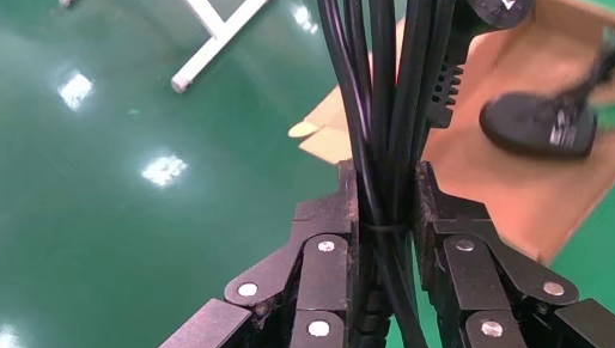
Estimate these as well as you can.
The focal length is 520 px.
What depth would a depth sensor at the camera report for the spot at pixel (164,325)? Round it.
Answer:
about 1.4 m
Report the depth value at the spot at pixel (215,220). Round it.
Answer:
about 1.5 m
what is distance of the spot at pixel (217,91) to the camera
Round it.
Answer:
about 1.7 m
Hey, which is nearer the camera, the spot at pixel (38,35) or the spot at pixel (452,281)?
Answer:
the spot at pixel (452,281)
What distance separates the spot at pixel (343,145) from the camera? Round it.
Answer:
about 0.6 m
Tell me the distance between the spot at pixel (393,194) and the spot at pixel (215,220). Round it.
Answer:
about 1.4 m
